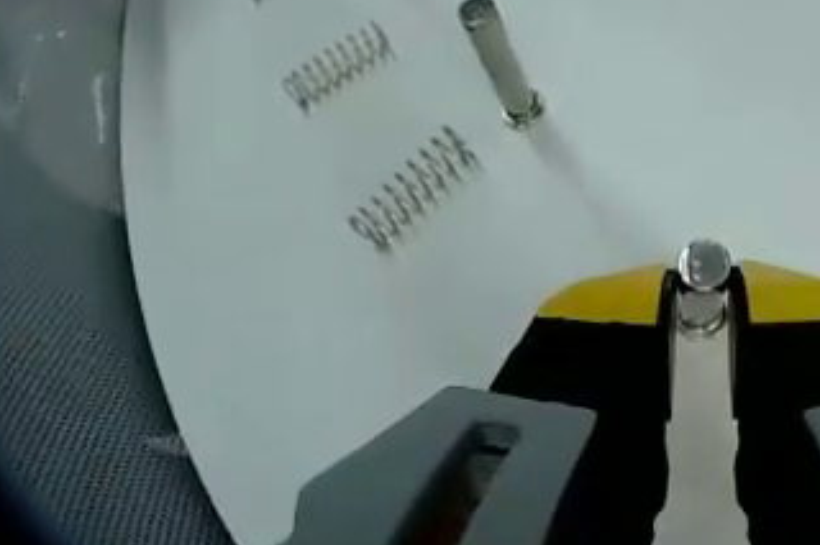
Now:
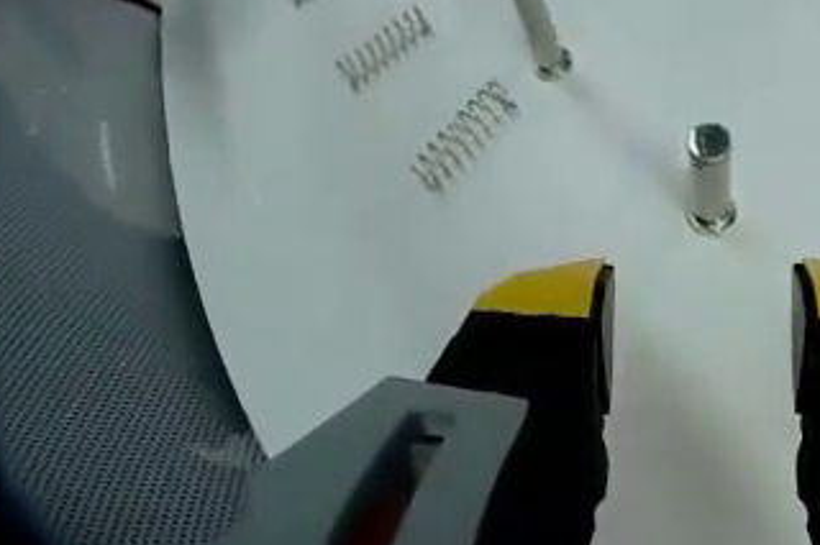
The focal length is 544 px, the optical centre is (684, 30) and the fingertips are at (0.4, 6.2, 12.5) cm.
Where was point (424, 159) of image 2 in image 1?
[365, 214]
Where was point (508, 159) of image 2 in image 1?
[461, 221]
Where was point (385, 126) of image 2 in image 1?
[332, 160]
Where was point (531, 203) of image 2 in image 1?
[485, 270]
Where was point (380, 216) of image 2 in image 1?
[319, 267]
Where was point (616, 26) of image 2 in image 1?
[592, 62]
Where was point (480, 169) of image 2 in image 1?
[426, 232]
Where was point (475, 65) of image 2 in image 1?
[434, 99]
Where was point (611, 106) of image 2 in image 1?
[580, 163]
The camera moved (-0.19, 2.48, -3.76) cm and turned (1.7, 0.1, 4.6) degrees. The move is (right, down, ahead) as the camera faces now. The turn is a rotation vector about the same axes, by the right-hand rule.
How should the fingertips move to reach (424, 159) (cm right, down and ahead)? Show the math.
Same point in image 1: (365, 214)
Lens distortion: too large to triangulate
Depth ≈ 20.2 cm
Right of the camera ≈ -10.8 cm
Down from the camera ≈ 5.4 cm
From the fingertips = (right, down, depth) − fingertips = (-10.8, 5.4, 20.2) − (0.4, 6.2, 12.5) = (-11.2, -0.8, 7.7) cm
Between the fingers? no
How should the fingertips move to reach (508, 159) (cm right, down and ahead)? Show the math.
Same point in image 1: (461, 221)
Lens distortion: too large to triangulate
Depth ≈ 20.2 cm
Right of the camera ≈ -6.9 cm
Down from the camera ≈ 5.1 cm
From the fingertips = (right, down, depth) − fingertips = (-6.9, 5.1, 20.2) − (0.4, 6.2, 12.5) = (-7.3, -1.1, 7.7) cm
Between the fingers? no
